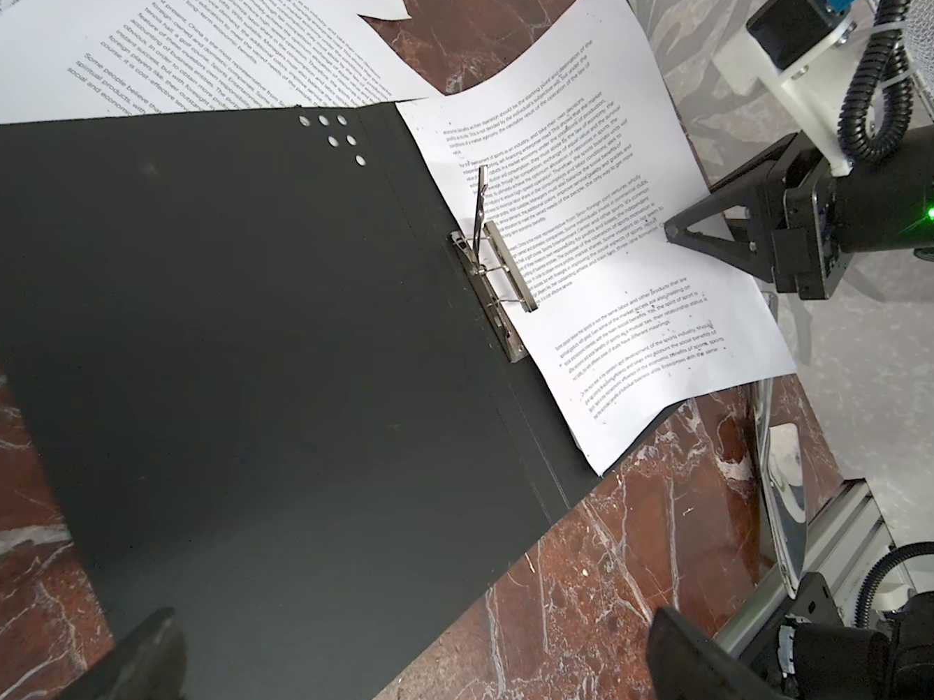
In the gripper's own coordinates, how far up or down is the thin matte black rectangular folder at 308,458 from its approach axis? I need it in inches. Down: 2.5 inches
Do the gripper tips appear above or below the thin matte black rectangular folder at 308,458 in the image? Below
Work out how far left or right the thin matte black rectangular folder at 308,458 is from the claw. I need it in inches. Left: 2.1 inches
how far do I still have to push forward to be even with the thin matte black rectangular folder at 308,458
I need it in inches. Approx. 5.6 inches
